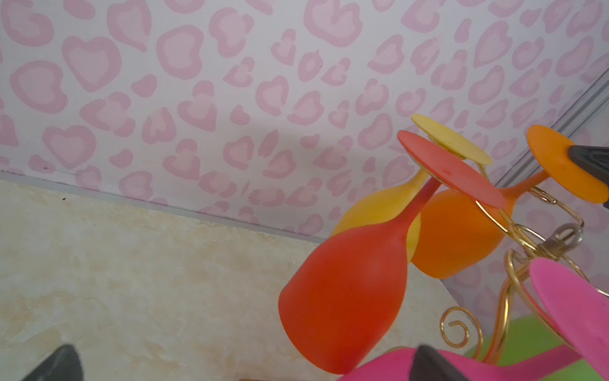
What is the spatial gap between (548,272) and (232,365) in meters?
0.36

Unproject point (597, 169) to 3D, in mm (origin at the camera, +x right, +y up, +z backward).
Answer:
(241, 19, -341)

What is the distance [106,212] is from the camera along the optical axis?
0.48m

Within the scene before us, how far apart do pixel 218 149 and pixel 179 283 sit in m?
0.21

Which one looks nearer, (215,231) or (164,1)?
(164,1)

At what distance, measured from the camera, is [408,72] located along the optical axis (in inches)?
24.70

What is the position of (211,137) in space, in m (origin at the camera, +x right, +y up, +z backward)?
(-0.157, 0.083, -0.552)

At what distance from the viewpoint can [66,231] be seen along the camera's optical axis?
422 millimetres

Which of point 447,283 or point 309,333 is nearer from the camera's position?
point 309,333

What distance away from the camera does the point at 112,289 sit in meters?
0.41

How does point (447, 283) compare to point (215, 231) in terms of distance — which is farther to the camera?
point (447, 283)

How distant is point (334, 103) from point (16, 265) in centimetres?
51.3

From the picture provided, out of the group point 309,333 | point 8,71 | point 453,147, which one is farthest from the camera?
point 8,71

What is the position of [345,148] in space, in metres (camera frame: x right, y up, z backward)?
(0.071, 0.076, -0.679)

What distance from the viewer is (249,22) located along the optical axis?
1.540ft

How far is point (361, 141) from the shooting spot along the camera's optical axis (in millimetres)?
682

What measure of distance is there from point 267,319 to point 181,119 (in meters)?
0.32

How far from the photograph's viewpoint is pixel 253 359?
46.2 centimetres

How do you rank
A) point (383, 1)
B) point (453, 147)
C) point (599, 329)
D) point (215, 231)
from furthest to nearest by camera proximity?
1. point (215, 231)
2. point (383, 1)
3. point (453, 147)
4. point (599, 329)

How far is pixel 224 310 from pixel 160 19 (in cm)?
38.5

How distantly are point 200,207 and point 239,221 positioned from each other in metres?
0.09

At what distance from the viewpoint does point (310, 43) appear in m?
0.53

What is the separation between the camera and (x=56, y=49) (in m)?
0.39
